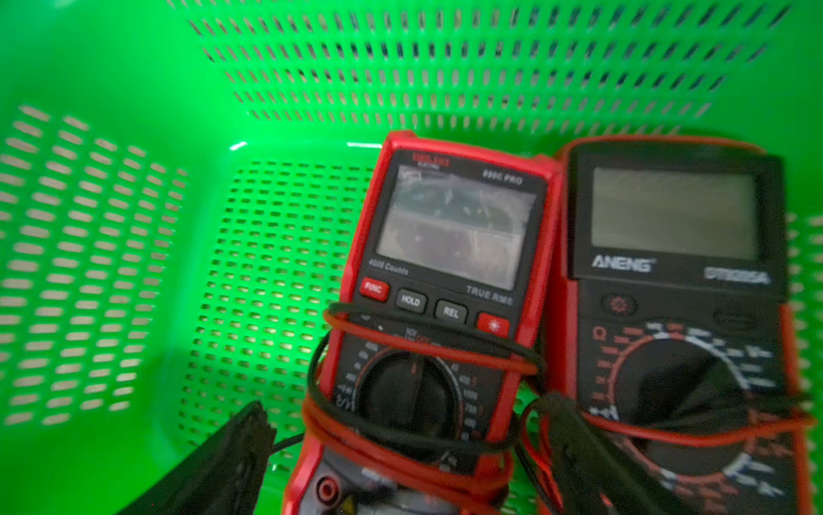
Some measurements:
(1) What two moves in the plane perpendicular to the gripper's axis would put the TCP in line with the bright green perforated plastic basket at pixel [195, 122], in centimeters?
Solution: 13.1 centimeters left, then 7.7 centimeters up
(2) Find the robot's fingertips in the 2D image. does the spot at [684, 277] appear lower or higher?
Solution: higher
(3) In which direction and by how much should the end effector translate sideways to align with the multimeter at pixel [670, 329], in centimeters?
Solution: 10.4 centimeters right
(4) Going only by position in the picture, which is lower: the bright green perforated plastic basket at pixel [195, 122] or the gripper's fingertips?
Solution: the gripper's fingertips
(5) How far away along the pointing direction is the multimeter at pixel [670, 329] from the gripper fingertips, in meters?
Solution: 0.028 meters
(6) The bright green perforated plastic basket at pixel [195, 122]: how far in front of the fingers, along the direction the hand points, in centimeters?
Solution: 12.9 centimeters
